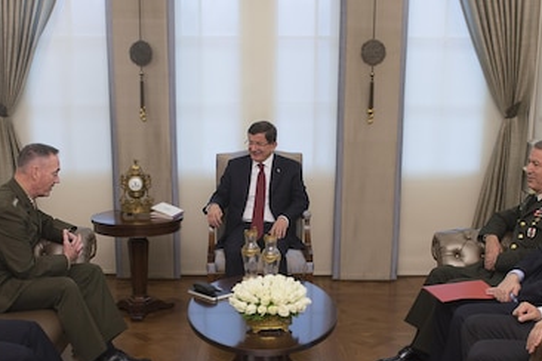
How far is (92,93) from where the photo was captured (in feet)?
16.6

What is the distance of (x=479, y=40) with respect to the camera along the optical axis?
501 centimetres

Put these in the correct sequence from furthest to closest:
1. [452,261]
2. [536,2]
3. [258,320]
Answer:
1. [536,2]
2. [452,261]
3. [258,320]

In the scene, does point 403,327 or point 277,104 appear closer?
point 403,327

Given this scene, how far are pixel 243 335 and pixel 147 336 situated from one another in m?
1.42

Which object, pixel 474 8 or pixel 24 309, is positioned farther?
pixel 474 8

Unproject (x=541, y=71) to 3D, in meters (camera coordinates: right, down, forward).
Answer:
(1.91, -0.77, 4.98)

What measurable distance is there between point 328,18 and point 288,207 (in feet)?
5.08

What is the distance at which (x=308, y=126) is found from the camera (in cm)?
514

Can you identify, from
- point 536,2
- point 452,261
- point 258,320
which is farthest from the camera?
point 536,2

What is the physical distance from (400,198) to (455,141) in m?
0.59

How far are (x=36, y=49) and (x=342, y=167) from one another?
2352 millimetres

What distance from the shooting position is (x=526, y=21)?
4.92 metres

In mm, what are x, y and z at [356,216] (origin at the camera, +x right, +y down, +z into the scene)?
(624, 267, 5110)

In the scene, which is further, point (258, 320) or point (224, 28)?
point (224, 28)

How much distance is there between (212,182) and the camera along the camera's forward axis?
518 cm

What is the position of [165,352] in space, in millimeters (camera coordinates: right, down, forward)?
(-592, 965, 3853)

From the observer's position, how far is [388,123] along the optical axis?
5016 millimetres

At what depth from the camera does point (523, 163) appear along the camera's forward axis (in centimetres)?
510

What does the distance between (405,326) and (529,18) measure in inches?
92.1

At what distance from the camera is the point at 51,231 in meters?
3.70

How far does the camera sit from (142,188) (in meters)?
4.43

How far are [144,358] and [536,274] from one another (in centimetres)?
206
